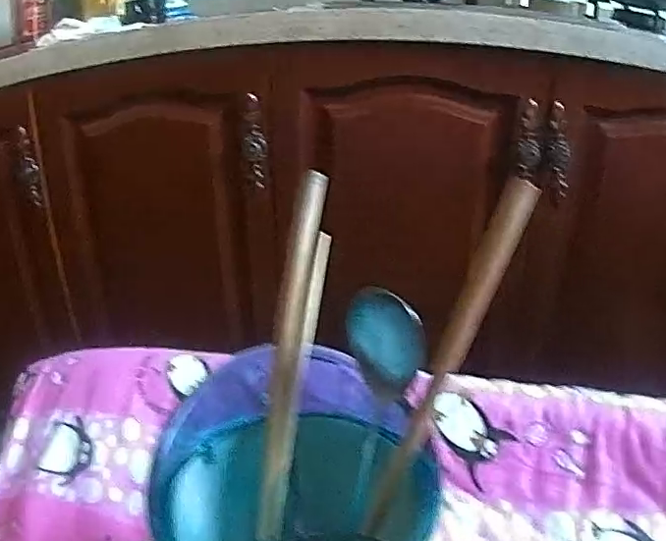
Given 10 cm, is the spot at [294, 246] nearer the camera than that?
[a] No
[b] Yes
a
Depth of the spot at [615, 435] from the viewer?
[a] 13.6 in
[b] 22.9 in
a
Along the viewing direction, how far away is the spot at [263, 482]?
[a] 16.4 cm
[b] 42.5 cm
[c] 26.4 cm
c
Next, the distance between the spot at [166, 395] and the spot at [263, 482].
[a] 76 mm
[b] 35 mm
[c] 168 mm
c
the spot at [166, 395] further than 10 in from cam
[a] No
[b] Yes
b
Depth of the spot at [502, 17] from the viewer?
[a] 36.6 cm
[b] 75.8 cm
b
